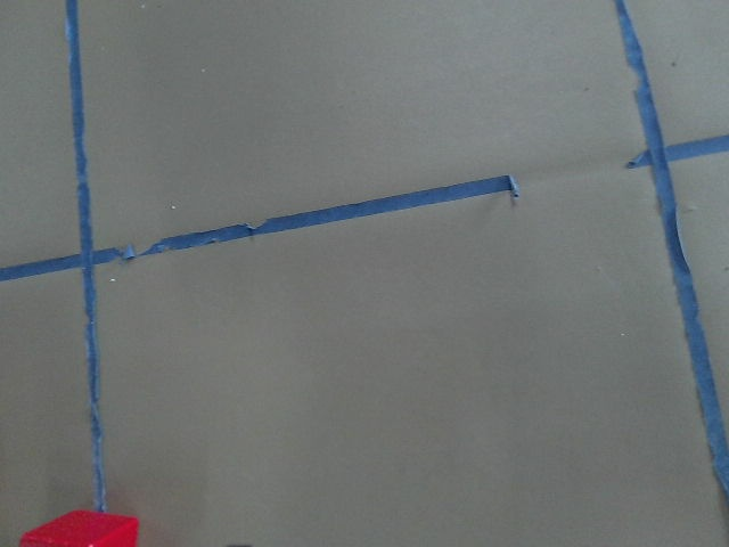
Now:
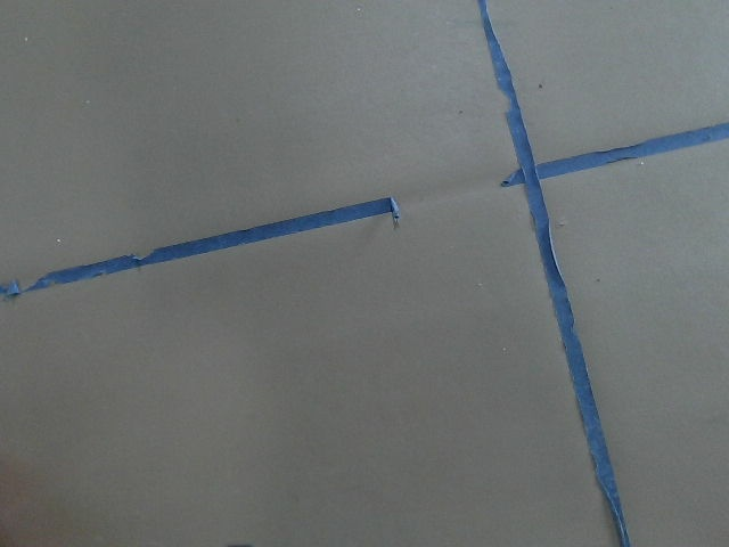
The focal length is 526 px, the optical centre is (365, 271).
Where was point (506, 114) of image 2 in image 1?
[635, 92]
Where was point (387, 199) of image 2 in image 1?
[506, 177]
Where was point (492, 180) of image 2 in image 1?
[618, 161]
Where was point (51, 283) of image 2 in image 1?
[166, 248]
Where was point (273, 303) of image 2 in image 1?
[385, 278]
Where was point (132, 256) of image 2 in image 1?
[245, 226]
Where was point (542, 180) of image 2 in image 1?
[671, 163]
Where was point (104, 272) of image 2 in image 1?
[217, 240]
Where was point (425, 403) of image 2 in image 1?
[538, 385]
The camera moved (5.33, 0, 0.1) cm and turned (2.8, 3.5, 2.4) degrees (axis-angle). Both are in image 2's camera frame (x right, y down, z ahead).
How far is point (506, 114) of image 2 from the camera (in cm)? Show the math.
Match in image 1: (635, 92)
Lens distortion: small
With the camera's turn undone = (635, 92) rotated by (-2.8, -3.5, -2.4) degrees = (585, 115)
Disparity in x = 585 - 506 = 79 px
Pixels from centre = 585 - 365 = 220 px
Depth = (focal length · move right - pixels from centre · move ahead) / disparity = (526 · 5.33 - 220 · 0.1) / 79 = (2803.58 - 22) / 79 = 2781.58 / 79 = 35.2 cm
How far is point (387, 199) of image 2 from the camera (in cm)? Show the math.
Match in image 1: (506, 177)
Lens distortion: small
With the camera's turn undone = (506, 177) rotated by (-2.8, -3.5, -2.4) degrees = (468, 199)
Disparity in x = 468 - 387 = 81 px
Pixels from centre = 468 - 365 = 103 px
Depth = (focal length · move right - pixels from centre · move ahead) / disparity = (526 · 5.33 - 103 · 0.1) / 81 = (2803.58 - 10.3) / 81 = 2793.28 / 81 = 34.5 cm
